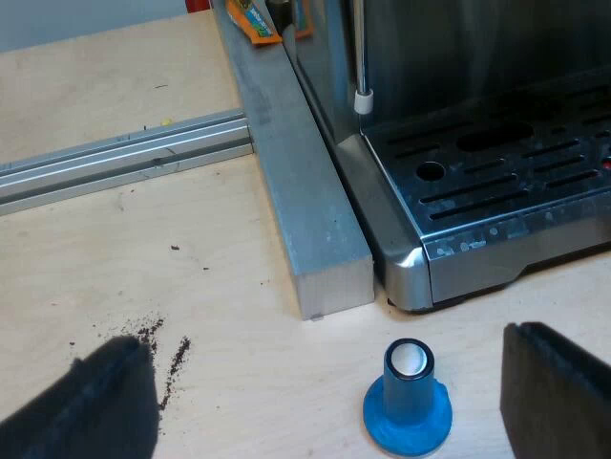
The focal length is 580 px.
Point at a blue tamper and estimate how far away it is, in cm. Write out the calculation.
Position in the image: (408, 402)
Opposite edges: (364, 397), (449, 397)
Apparent size = 449 - 364 = 85 px
Physical size ≈ 4.8 cm
Depth = focal length * physical size / apparent size = 580 * 4.8 / 85 = 32.8 cm
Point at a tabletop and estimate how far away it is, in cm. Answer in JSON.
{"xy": [220, 316], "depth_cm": 40.1}
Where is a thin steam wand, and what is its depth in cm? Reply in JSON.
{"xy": [361, 57], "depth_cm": 37.7}
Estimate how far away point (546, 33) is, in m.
0.41
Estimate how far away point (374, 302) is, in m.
0.40
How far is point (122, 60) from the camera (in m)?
0.64
